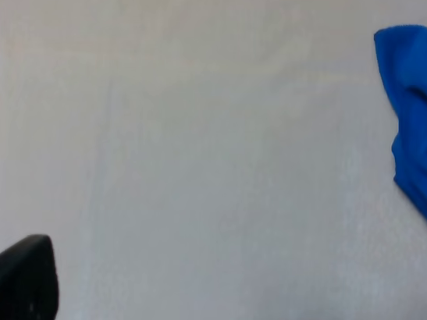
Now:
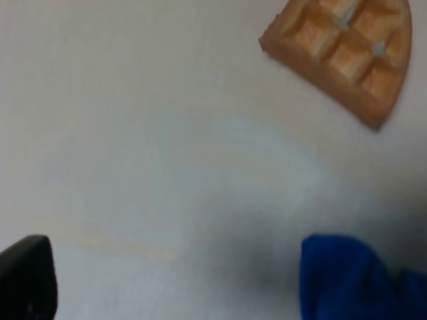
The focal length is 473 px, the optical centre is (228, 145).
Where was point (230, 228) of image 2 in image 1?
[316, 39]
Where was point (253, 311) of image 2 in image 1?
[347, 99]
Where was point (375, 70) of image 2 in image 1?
out of view
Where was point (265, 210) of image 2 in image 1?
[340, 21]
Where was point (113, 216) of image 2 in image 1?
[226, 44]
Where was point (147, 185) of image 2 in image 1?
[247, 17]
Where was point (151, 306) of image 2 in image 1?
[266, 107]
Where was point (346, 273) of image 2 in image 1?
[415, 38]
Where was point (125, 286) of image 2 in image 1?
[243, 95]
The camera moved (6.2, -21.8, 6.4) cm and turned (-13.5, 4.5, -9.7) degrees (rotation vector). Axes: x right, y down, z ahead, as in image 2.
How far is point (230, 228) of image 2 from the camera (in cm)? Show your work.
In image 1: (316, 39)
Lens distortion: small
Corrected for the turn = (316, 39) rotated by (13.5, -4.5, 9.7) degrees = (311, -69)
Disparity in y = -69 − 228 = -297 px
Pixels from centre = -69 − 145 = -214 px
Depth = (focal length × move down − pixels from centre × move ahead) ÷ disparity = (473 × (-21.8) − (-214) × 6.4) ÷ (-297) = (-10311.4 − (-1369.6)) ÷ (-297) = -8941.8 ÷ (-297) = 30.1 cm
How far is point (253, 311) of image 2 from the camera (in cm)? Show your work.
In image 1: (347, 99)
Lens distortion: small
Corrected for the turn = (347, 99) rotated by (13.5, -4.5, 9.7) degrees = (329, 3)
Disparity in y = 3 − 311 = -308 px
Pixels from centre = 3 − 145 = -142 px
Depth = (focal length × move down − pixels from centre × move ahead) ÷ disparity = (473 × (-21.8) − (-142) × 6.4) ÷ (-308) = (-10311.4 − (-908.8)) ÷ (-308) = -9402.6 ÷ (-308) = 30.5 cm
